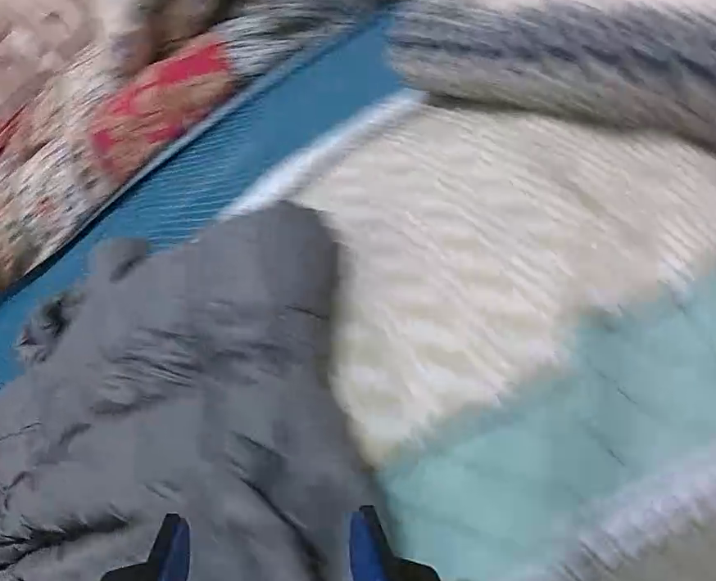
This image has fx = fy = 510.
The spot at pixel <608, 174> is at a depth of 246 millimetres.
Judging by eye, the spot at pixel <74, 195> is 543 millimetres from the camera.
Measured in 3D, the distance from the spot at pixel <337, 3> to the spot at pixel <169, 108> is 232 millimetres.
Judging by eye, the spot at pixel <337, 3> is 532 millimetres from the camera.
Looking at the spot at pixel <264, 30> and the spot at pixel <33, 28>, the camera sits closer to the spot at pixel <264, 30>.
The z-distance from the camera to the spot at pixel <31, 15> is 879 millimetres.
distance from the spot at pixel <74, 195> to the spot at pixel <31, 15> is roughly 759 millimetres
